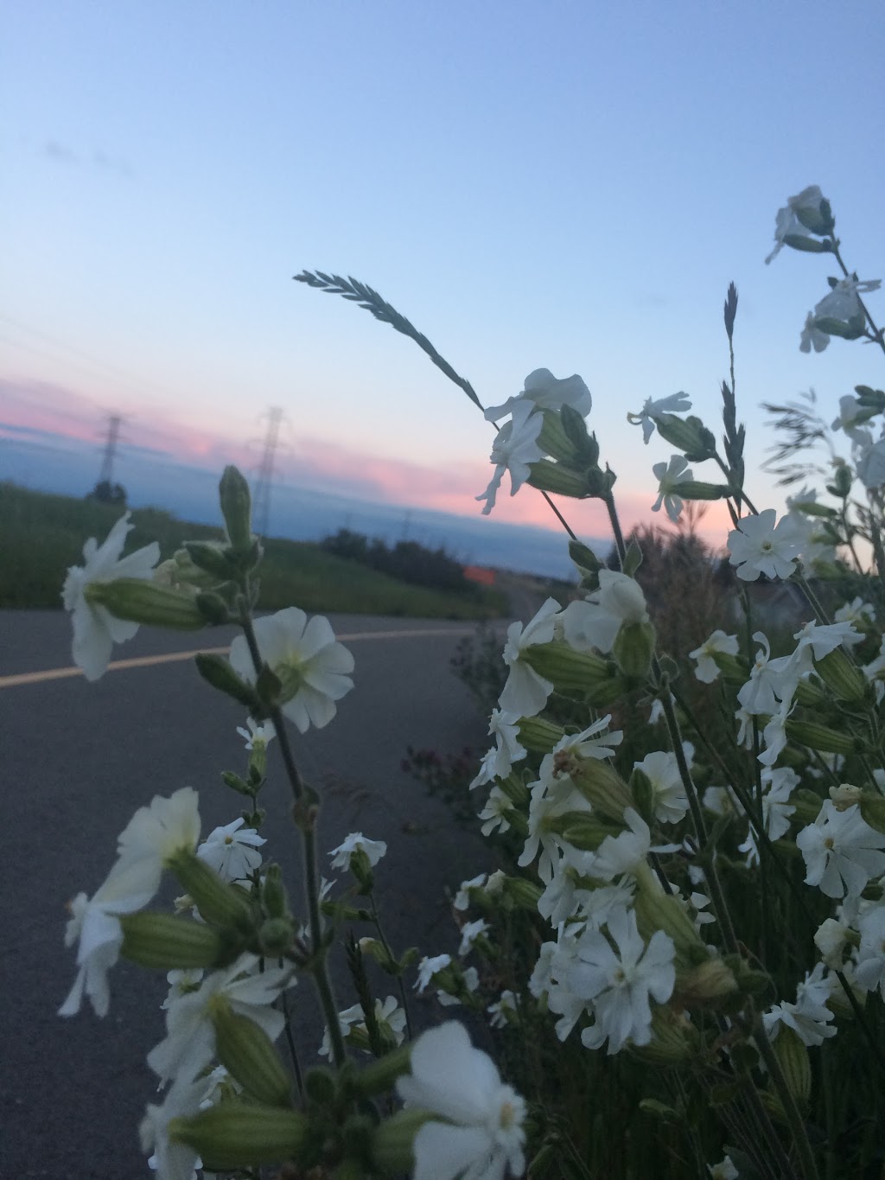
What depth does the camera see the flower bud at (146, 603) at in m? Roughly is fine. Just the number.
0.22
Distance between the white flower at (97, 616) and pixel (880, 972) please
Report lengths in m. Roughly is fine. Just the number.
0.18
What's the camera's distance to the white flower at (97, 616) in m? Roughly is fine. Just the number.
0.22
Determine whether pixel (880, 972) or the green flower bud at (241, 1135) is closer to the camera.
green flower bud at (241, 1135)
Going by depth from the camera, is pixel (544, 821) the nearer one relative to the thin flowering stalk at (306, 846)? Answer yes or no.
No.
